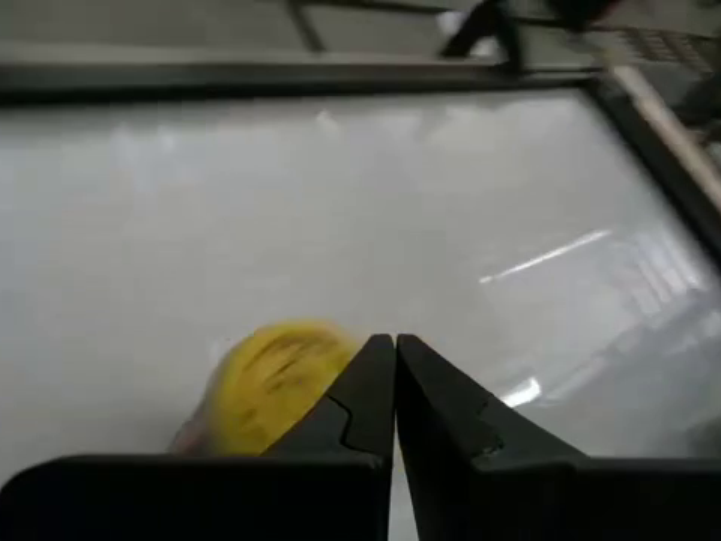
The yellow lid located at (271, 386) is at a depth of 4.9 inches.
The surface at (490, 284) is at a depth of 13.6 inches.
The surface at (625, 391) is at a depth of 14.0 inches.
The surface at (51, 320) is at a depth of 8.3 inches.
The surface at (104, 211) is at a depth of 9.6 inches.
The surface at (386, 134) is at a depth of 14.7 inches.
